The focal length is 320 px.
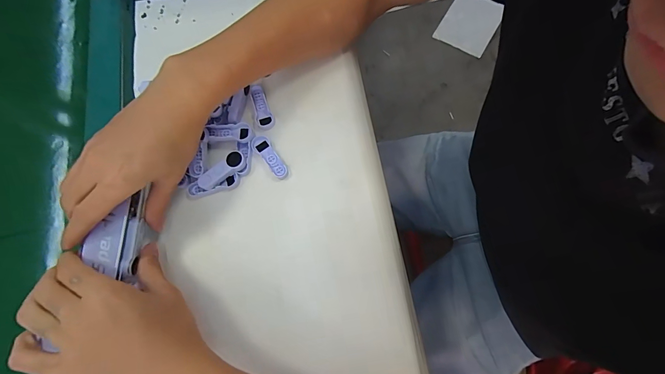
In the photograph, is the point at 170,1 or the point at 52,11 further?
the point at 52,11

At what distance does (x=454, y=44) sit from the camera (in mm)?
1173

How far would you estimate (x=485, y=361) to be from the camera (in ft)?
1.382

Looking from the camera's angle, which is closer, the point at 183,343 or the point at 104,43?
the point at 183,343

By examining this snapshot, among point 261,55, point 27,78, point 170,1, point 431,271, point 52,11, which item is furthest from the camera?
point 27,78

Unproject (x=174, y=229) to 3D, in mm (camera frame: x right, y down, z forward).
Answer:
(-153, 41, 312)

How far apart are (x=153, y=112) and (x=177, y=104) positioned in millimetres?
19

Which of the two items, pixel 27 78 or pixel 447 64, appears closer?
pixel 27 78

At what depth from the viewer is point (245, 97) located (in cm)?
34.1

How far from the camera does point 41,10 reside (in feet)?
2.413

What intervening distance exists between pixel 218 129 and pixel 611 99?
0.319 m

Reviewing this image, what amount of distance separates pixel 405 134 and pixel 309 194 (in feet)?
2.798

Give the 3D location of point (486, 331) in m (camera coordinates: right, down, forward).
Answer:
(0.200, 0.188, 0.417)

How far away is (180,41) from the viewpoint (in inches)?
15.24

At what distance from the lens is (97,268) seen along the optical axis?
25.8 centimetres

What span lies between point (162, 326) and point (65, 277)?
7.7 centimetres

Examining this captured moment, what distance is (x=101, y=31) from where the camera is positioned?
1.304ft

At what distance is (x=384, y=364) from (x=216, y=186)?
0.734ft

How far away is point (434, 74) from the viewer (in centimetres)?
118.2

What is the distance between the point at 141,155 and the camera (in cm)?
23.6

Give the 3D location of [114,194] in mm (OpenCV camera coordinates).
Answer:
(-158, 5, 234)

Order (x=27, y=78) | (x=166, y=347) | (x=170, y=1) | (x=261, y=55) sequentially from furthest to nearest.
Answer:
(x=27, y=78), (x=170, y=1), (x=261, y=55), (x=166, y=347)

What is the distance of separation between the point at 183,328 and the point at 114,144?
145 mm
